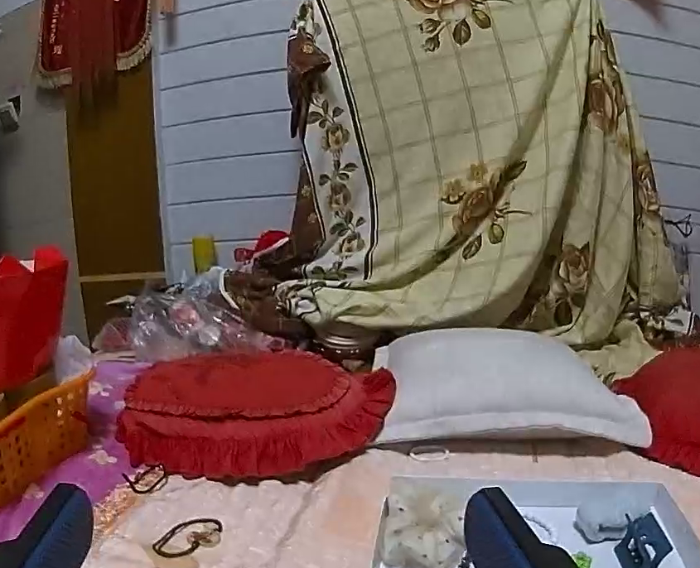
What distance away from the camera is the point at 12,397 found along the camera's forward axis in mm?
527

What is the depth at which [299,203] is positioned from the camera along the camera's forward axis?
121.2 cm

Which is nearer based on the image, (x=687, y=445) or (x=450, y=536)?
(x=450, y=536)

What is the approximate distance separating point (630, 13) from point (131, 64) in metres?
1.469

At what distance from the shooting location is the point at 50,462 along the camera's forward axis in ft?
1.901

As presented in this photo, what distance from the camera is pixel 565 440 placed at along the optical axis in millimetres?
668

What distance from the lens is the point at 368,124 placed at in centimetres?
121.9

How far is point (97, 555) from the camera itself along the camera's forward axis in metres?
0.413

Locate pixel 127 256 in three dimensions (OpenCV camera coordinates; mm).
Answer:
(-682, -101, 1475)

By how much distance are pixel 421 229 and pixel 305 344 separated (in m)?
0.384

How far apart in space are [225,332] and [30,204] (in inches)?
39.44

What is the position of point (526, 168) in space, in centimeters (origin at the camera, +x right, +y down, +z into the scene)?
(41.9, -28.0, 114.1)

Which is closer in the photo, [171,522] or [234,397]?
[171,522]

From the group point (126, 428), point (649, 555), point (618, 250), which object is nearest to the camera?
point (649, 555)

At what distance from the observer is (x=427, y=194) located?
47.64 inches

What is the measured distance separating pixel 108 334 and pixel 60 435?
561 mm

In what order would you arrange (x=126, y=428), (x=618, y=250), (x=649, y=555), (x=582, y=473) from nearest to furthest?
(x=649, y=555), (x=582, y=473), (x=126, y=428), (x=618, y=250)

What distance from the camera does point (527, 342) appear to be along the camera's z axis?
0.758m

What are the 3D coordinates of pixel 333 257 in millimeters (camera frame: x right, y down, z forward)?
(-40, -67, 1273)

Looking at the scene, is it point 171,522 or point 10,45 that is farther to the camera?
point 10,45

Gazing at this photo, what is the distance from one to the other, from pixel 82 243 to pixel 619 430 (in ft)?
5.073

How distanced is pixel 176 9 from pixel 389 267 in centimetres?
102.7

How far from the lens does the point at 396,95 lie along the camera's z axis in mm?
1194
